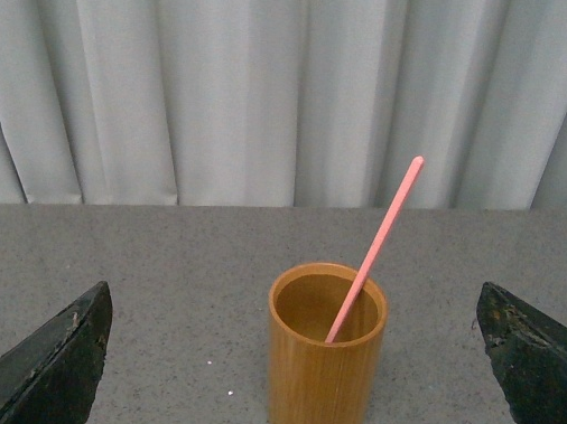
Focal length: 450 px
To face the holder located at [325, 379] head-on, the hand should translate 1.7 inches right and 7.3 inches down.
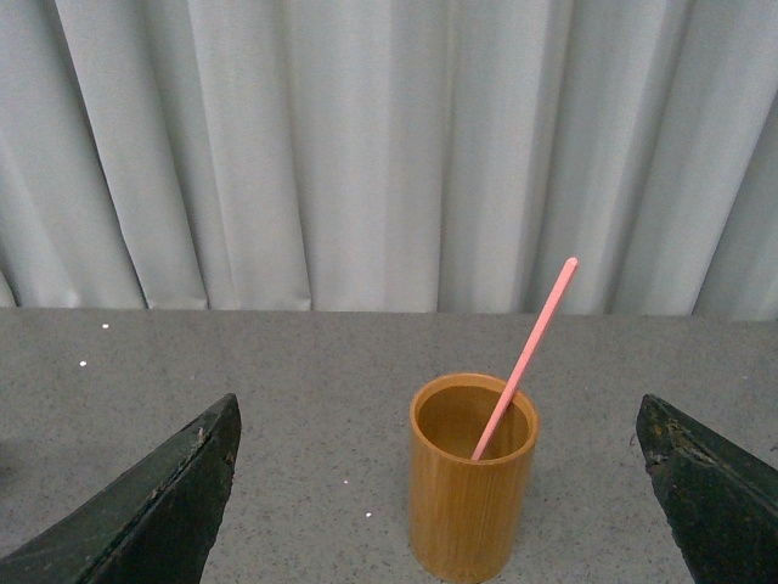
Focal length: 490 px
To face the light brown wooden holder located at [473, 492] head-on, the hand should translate 1.7 inches right and 7.0 inches down.
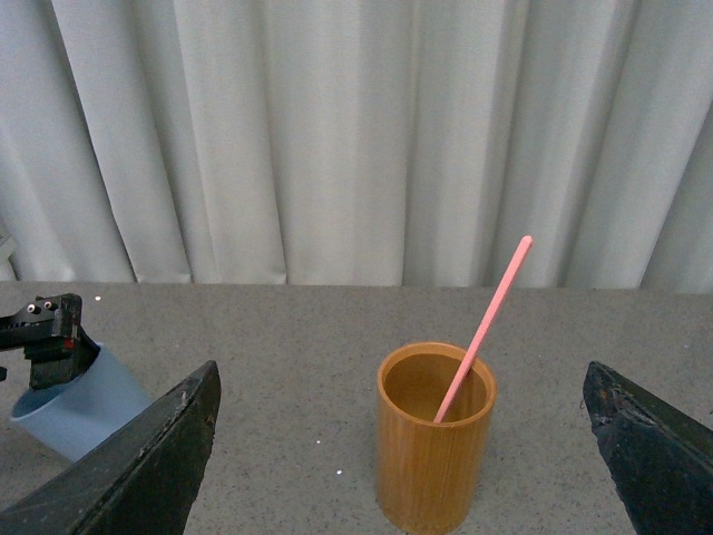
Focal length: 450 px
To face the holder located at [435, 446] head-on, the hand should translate 1.7 inches right and 6.8 inches down.
